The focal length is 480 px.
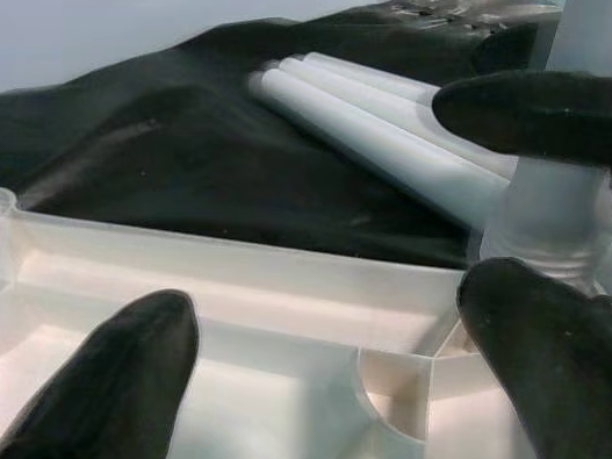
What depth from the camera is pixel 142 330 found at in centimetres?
7.6

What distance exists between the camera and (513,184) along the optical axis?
0.182m

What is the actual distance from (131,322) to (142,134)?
0.323m

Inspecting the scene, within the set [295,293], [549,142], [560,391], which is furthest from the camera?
[295,293]

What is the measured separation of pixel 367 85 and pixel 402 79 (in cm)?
2.9

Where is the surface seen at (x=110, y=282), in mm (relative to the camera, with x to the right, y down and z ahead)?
(-100, 28, 238)

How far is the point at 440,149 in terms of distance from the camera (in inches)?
11.60

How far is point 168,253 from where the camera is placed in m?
0.239

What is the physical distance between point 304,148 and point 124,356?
30.2cm

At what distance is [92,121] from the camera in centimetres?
38.4

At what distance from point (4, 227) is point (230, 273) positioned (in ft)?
0.405

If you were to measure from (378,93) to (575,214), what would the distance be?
0.713ft

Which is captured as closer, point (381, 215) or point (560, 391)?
point (560, 391)

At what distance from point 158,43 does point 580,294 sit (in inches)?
22.45

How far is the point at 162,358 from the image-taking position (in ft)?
0.259

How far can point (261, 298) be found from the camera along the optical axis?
231mm

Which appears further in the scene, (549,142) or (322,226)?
(322,226)

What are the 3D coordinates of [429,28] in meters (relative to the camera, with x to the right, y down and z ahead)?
(0.135, -0.221, 0.529)

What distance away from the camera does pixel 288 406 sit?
19.1cm

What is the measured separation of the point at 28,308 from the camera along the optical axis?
226 mm

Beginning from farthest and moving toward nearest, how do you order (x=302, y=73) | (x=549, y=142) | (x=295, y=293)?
(x=302, y=73), (x=295, y=293), (x=549, y=142)

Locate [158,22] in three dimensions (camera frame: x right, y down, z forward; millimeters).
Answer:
(-170, -238, 544)

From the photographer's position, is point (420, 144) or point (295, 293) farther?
point (420, 144)
